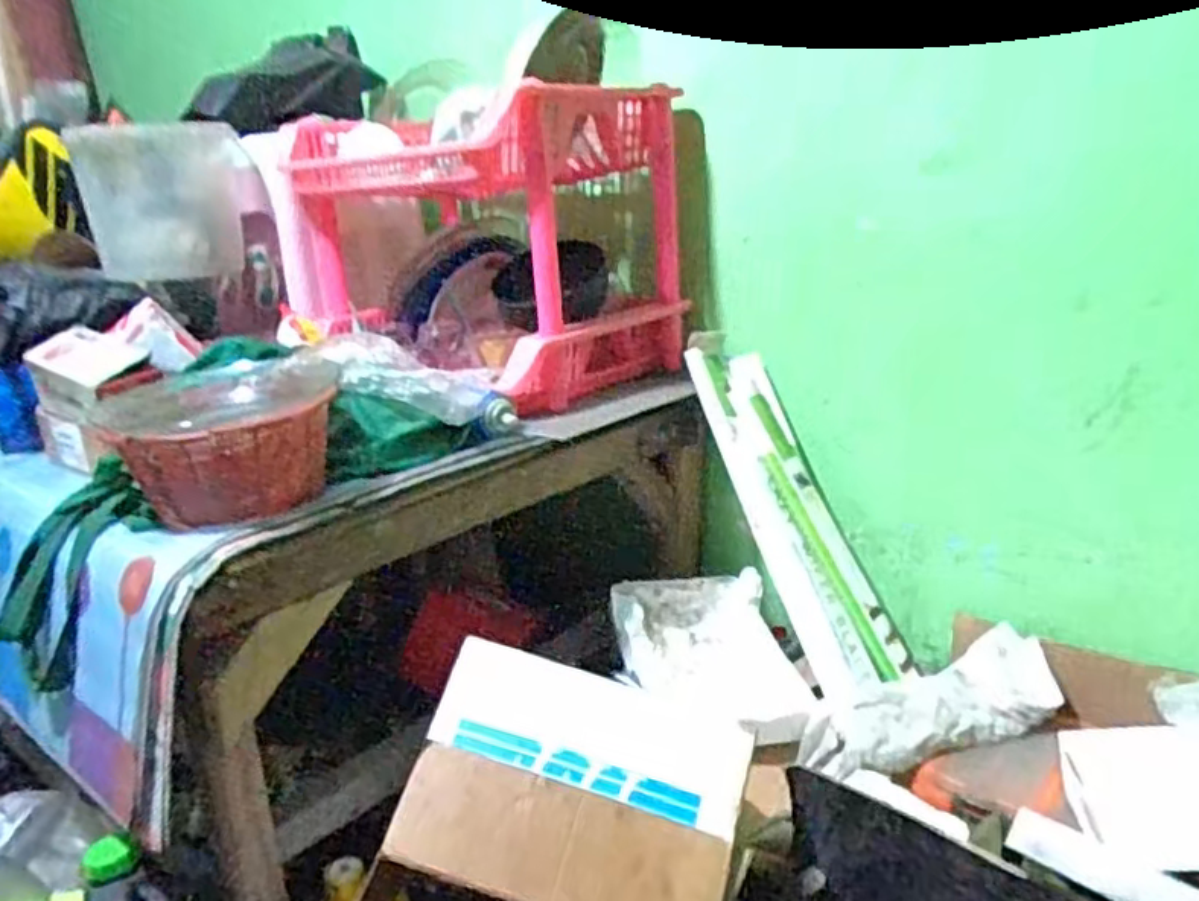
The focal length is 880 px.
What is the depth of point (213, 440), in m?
0.75
